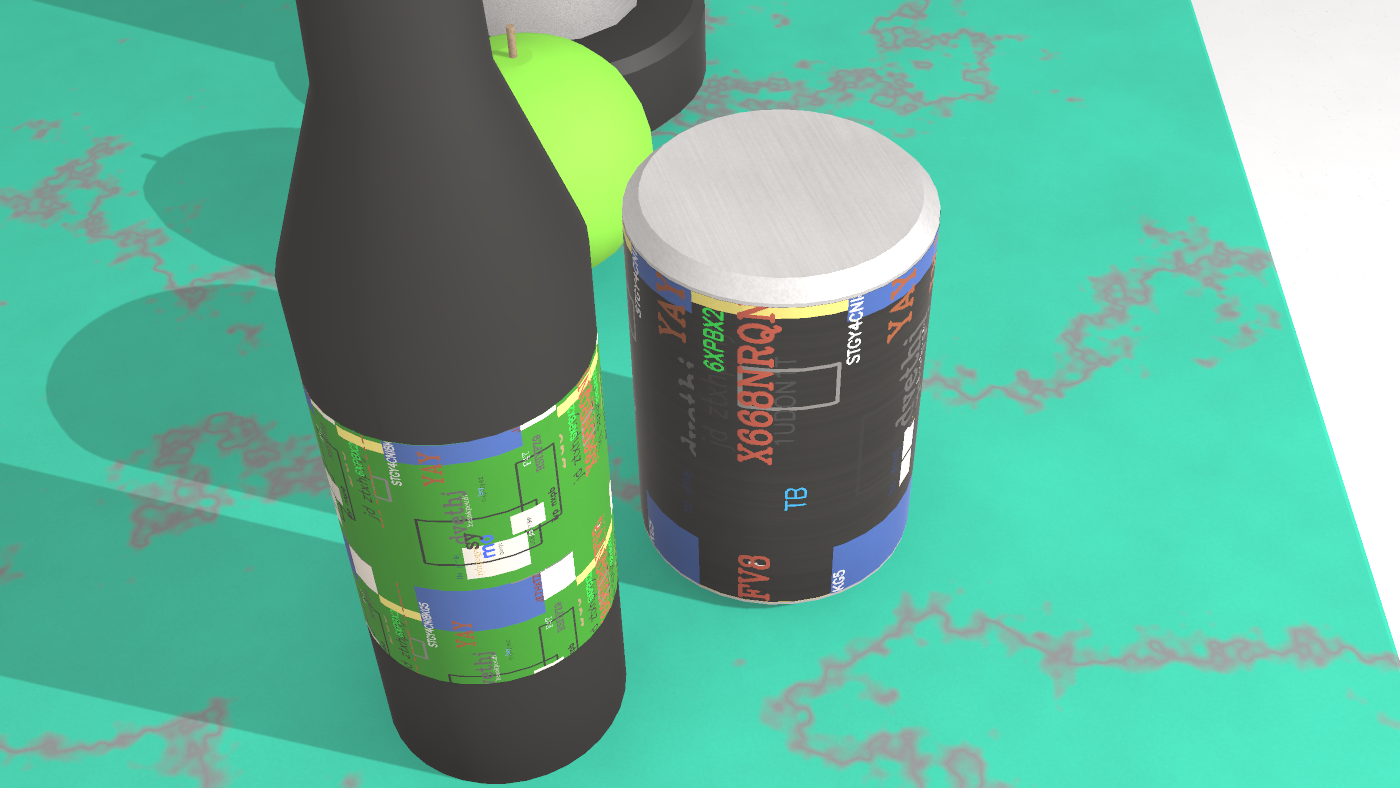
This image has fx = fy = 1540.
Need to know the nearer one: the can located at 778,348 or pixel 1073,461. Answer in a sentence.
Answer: Out of the can located at 778,348 and pixel 1073,461, closest to the camera is the can located at 778,348.
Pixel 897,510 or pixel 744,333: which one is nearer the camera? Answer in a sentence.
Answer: Checking pixel 897,510 against pixel 744,333, the one with less depth is pixel 744,333.
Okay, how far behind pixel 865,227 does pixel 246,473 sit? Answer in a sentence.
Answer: Pixel 246,473 sits deeper in the scene than pixel 865,227, by 10.1 cm.
